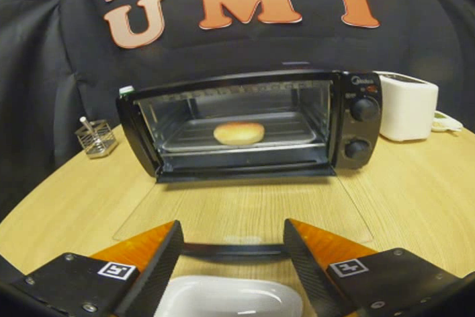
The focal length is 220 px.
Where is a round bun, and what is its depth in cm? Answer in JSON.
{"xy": [238, 133], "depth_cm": 30.2}
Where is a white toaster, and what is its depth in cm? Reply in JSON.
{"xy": [407, 106], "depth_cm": 33.3}
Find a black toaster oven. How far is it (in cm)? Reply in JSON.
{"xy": [360, 122], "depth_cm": 25.0}
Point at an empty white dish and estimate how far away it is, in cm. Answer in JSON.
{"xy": [227, 309], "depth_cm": 15.4}
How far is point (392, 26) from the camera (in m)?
0.523
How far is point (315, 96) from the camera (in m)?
0.312
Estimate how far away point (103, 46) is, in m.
0.711
